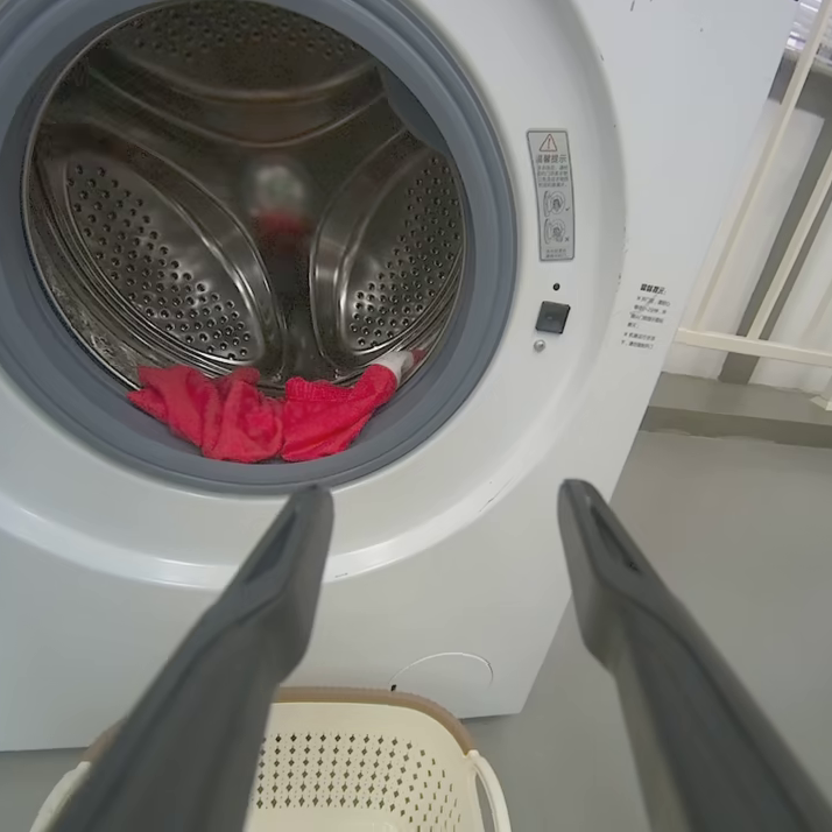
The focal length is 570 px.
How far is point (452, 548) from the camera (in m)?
0.473
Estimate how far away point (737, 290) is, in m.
1.644
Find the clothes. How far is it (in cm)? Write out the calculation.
Location: (265, 413)
Endpoints: (151, 415), (377, 410)
Apparent size = √((377 - 151)² + (415 - 410)²) = 226 px
Actual size ≈ 16.7 cm
Depth = focal length · actual size / apparent size = 570 · 16.7 / 226 = 42.1 cm
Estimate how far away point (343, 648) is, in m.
0.505
